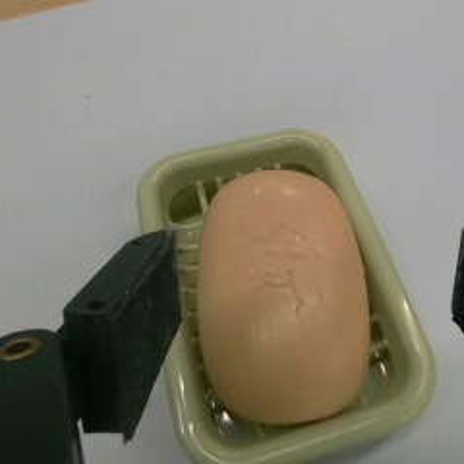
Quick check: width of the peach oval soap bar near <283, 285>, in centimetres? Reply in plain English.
The peach oval soap bar near <283, 285> is roughly 5.5 centimetres across.
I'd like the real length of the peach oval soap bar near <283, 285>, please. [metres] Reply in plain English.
The true length of the peach oval soap bar near <283, 285>, not its pixel size, is 0.087 metres.
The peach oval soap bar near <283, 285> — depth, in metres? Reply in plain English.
The peach oval soap bar near <283, 285> appears at a camera distance of 0.133 metres.
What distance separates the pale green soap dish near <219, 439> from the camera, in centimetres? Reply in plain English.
In camera coordinates, the pale green soap dish near <219, 439> has a depth of 12.6 centimetres.
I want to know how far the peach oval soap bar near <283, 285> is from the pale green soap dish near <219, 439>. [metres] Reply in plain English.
distance from the peach oval soap bar near <283, 285> to the pale green soap dish near <219, 439> is roughly 0.050 metres
